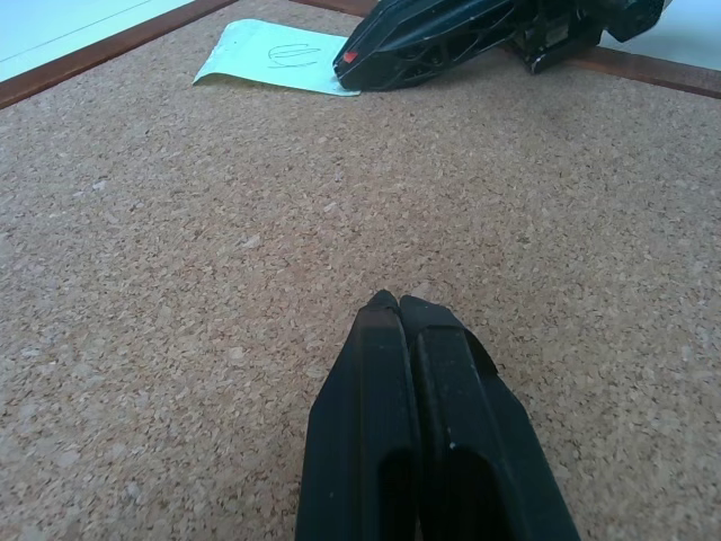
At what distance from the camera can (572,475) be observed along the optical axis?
0.09m

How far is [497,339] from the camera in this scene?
10.4 centimetres

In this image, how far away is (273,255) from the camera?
12.3cm

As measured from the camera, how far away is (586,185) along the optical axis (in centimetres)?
13.8

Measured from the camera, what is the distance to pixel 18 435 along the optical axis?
9.2cm

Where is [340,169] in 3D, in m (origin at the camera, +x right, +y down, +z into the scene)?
(-0.007, -0.035, 0.147)

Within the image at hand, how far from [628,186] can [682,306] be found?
1.80 inches

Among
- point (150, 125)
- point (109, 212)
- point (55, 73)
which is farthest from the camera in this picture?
point (55, 73)

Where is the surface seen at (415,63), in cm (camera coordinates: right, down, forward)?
(2.0, -8.1, 16.9)

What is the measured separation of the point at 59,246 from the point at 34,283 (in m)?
0.01

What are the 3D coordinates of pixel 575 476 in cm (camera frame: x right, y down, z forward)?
(4.1, 3.9, 8.5)

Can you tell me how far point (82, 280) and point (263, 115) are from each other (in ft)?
0.29

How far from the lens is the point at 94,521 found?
0.08 m

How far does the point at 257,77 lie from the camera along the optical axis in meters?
0.19

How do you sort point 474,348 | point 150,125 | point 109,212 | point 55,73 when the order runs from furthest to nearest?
point 55,73 → point 150,125 → point 109,212 → point 474,348

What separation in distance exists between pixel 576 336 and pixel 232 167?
116mm

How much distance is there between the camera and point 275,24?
0.22m

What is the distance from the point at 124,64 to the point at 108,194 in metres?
0.10

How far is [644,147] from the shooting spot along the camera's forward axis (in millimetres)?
150

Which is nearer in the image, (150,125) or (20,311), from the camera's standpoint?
(20,311)

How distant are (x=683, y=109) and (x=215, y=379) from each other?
0.19 meters

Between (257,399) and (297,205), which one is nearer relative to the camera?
(257,399)

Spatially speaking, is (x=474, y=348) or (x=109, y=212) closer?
(x=474, y=348)
